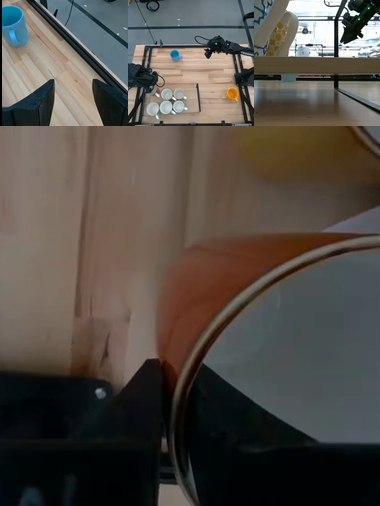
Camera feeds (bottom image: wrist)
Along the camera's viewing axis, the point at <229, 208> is 278 millimetres out.
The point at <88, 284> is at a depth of 271 millimetres.
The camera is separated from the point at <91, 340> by 285 millimetres.
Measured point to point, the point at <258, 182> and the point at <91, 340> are 186 millimetres apart.
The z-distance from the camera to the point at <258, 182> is 276 millimetres.
